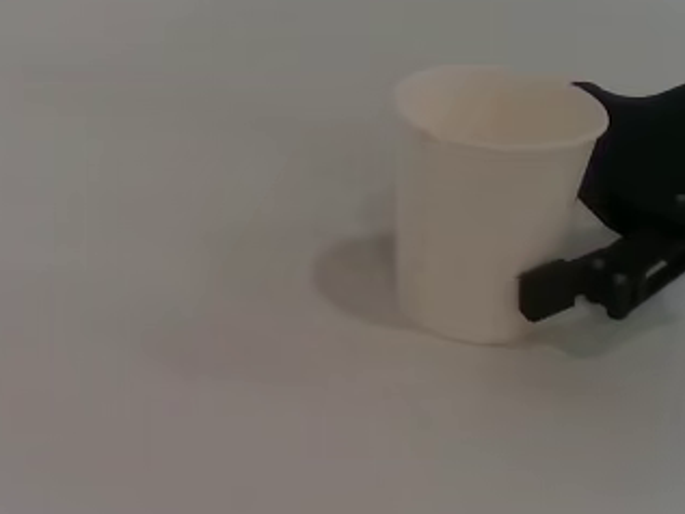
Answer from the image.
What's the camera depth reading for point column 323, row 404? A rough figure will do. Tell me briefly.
Roughly 424 millimetres.

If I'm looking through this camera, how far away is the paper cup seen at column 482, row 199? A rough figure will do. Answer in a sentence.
It's 422 millimetres away.

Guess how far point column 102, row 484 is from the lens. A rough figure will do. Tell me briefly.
378 millimetres from the camera.

